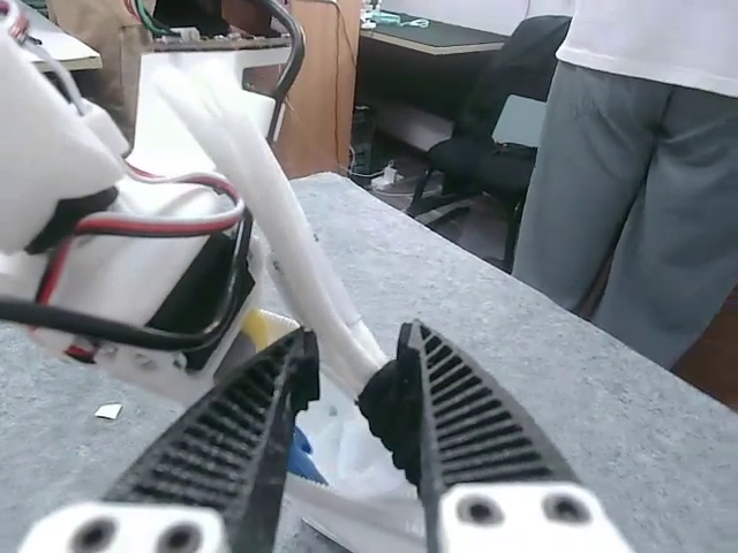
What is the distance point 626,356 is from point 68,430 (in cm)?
48.8

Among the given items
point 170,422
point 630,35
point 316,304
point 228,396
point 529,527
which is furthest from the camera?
point 630,35

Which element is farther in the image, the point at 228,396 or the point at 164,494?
the point at 228,396

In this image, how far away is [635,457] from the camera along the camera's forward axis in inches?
16.03

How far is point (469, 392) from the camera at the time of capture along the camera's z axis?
0.105 metres

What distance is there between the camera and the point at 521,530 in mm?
73

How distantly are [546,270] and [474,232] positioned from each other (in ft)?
3.350

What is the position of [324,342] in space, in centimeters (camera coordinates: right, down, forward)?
(-0.9, 1.8, 13.0)

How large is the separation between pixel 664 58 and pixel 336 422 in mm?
561

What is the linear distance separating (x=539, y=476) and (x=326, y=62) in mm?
1720

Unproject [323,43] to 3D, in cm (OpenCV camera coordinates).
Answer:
(-12.0, -69.1, 160.9)

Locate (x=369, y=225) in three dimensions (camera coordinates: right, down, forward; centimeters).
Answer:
(0.9, -5.8, 68.6)

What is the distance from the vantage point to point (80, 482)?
0.337 metres

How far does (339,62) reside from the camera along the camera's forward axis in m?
1.689

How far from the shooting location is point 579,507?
77mm

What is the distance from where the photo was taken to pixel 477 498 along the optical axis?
0.079 meters

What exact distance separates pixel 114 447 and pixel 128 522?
33.3cm

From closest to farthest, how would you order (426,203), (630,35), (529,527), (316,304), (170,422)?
1. (529,527)
2. (316,304)
3. (170,422)
4. (630,35)
5. (426,203)

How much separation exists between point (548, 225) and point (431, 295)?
14.19 inches

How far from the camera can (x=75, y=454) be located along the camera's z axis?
0.354 meters

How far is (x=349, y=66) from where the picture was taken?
1.721m

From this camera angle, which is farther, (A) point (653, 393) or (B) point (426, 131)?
(B) point (426, 131)

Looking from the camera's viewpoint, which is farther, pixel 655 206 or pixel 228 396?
pixel 655 206
